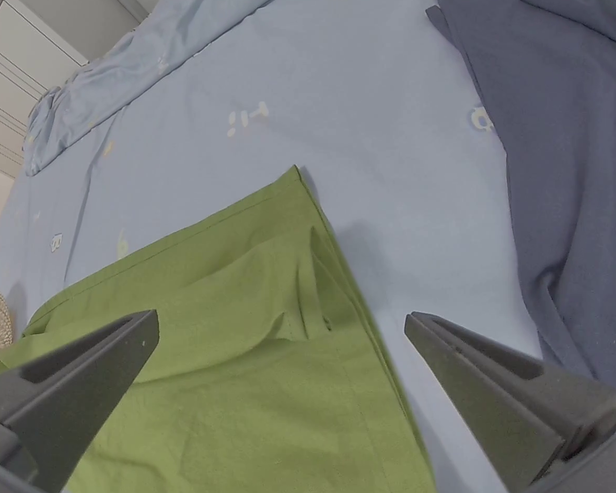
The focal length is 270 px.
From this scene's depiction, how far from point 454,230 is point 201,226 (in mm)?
193

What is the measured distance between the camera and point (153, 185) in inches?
10.91

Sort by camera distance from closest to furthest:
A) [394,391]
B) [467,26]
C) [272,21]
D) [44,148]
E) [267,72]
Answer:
1. [394,391]
2. [467,26]
3. [267,72]
4. [272,21]
5. [44,148]

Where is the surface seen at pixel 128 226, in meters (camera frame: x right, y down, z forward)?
(-0.207, -0.015, 0.274)

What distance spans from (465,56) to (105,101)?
2.101 ft

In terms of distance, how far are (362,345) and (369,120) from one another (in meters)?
0.16

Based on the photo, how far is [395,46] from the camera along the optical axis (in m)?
0.20

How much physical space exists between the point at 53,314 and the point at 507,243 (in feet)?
1.62

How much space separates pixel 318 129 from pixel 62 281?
0.41 meters

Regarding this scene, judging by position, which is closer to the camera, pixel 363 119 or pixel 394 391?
pixel 394 391

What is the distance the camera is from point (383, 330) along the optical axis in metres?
0.16

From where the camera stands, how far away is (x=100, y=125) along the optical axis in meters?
0.44

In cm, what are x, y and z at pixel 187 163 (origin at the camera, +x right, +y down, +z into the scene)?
(-13.0, -8.7, 26.4)

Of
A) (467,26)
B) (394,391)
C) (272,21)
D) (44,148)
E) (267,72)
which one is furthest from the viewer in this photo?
(44,148)

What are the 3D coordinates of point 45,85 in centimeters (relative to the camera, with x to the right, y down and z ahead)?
(-124.5, -69.4, 76.1)

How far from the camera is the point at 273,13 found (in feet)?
1.00

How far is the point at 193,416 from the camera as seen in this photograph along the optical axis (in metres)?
0.17

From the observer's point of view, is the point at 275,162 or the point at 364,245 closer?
the point at 364,245

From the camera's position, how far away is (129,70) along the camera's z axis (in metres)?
0.39

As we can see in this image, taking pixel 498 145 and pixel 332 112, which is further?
pixel 332 112

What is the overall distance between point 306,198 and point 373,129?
2.95 inches

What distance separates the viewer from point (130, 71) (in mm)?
391

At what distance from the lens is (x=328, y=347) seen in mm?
160
